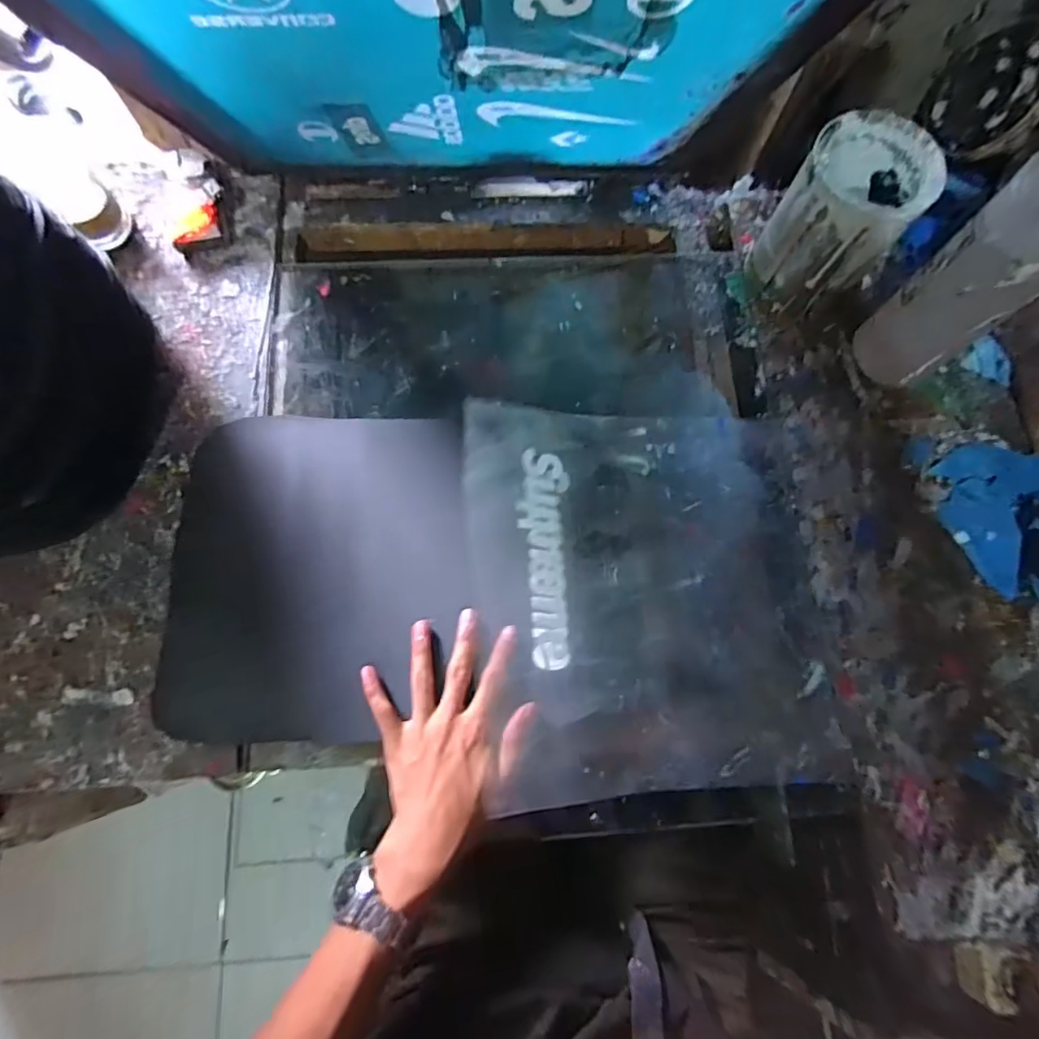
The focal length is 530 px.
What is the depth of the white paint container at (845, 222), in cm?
51.9
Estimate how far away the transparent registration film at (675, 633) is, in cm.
46.1
